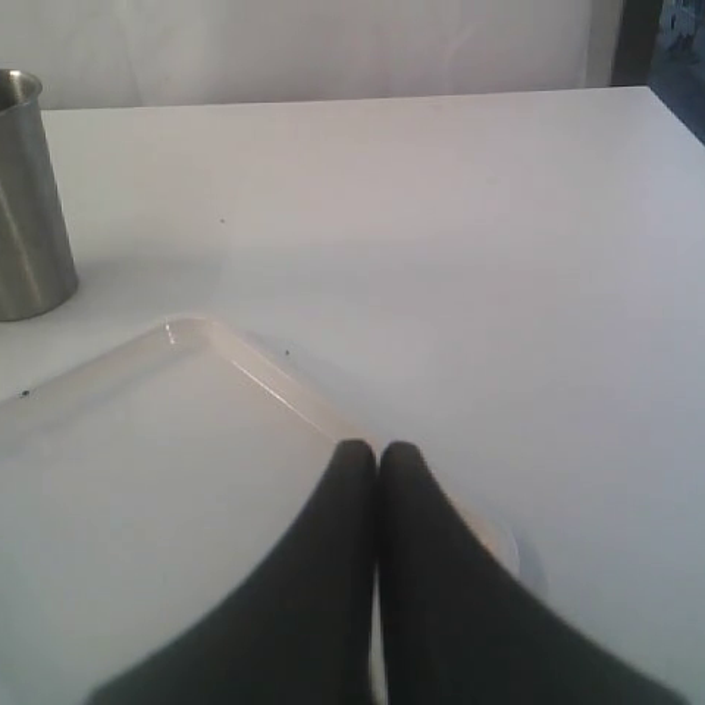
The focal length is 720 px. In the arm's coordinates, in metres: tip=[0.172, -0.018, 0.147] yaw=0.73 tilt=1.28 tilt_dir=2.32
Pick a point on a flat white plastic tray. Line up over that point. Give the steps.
Flat white plastic tray: at (62, 457)
Spot straight below the gripper: below the image
Offset right in the image: about -0.152 m
Offset up in the image: about 0.159 m
Image right, in the arm's axes = (cos(yaw), sin(yaw)) = (cos(0.73), sin(0.73)) = (0.745, 0.667)
Image up, in the arm's axes = (-sin(yaw), cos(yaw)) = (-0.667, 0.745)
Move = offset right * image right + offset up * image up = -0.152 * (0.745, 0.667) + 0.159 * (-0.667, 0.745) = (-0.219, 0.017) m
Target = tip + move = (0.172, -0.018) + (-0.219, 0.017) = (-0.047, -0.001) m
Length of the move = sqrt((-0.219)^2 + 0.017^2) = 0.220 m
Lined up before the move (within 0.02 m)? 0.220 >= 0.02, so no
